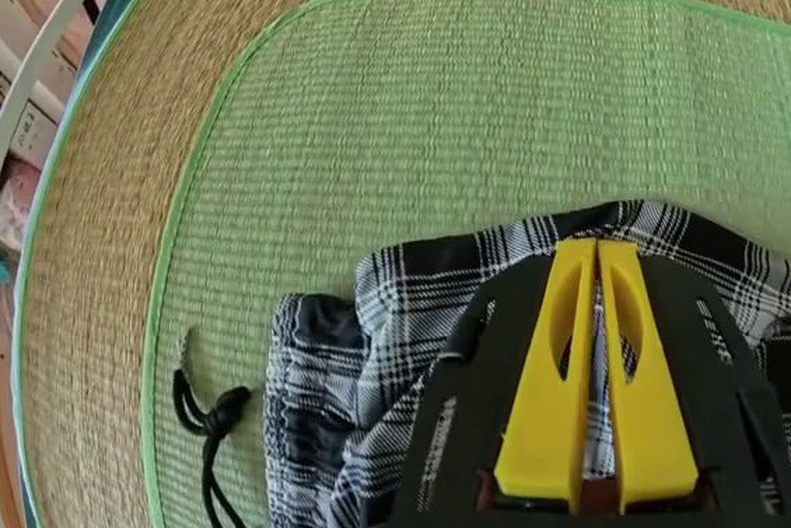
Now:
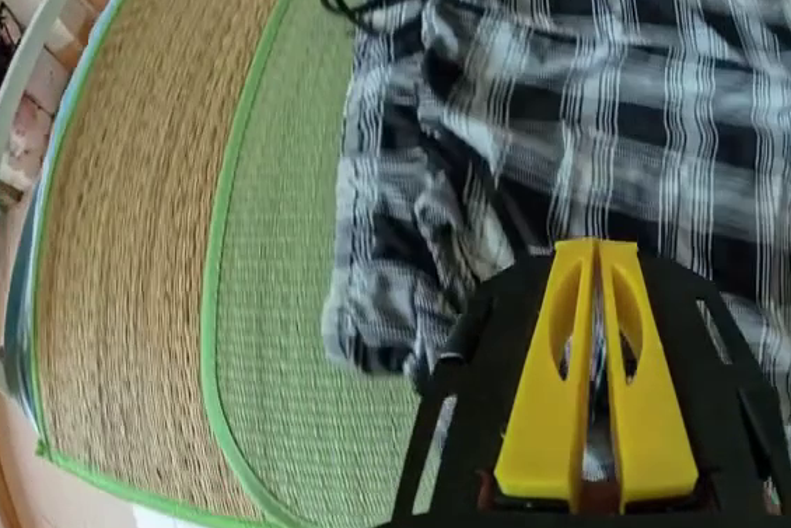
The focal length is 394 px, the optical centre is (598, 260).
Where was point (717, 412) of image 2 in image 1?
on the gripper
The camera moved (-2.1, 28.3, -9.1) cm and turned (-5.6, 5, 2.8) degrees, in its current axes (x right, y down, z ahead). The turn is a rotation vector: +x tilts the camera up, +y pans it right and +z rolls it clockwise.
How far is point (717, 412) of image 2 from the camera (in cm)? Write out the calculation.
Same point in image 1: it moves with the camera, so can't triangulate
Depth by eye ≈ 7.2 cm
